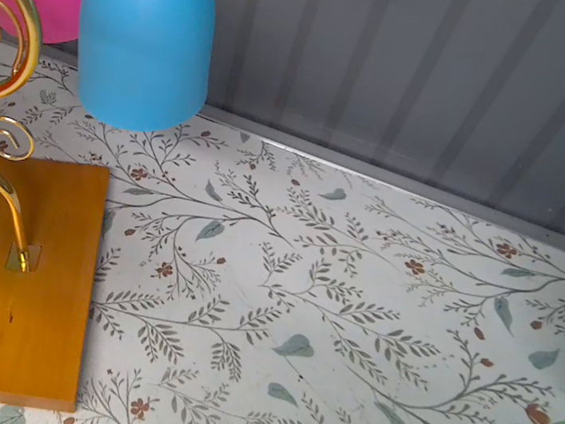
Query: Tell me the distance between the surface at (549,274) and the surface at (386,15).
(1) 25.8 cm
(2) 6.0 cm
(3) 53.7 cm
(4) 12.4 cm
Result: (1)
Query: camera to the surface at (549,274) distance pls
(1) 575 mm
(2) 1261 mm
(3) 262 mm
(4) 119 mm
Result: (1)
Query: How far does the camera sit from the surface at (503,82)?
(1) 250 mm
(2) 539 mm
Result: (2)
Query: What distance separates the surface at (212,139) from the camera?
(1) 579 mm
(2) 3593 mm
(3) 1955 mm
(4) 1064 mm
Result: (1)
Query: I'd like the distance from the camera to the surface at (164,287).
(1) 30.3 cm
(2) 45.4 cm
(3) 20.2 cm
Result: (2)
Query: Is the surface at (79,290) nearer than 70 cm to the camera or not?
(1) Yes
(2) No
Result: (1)
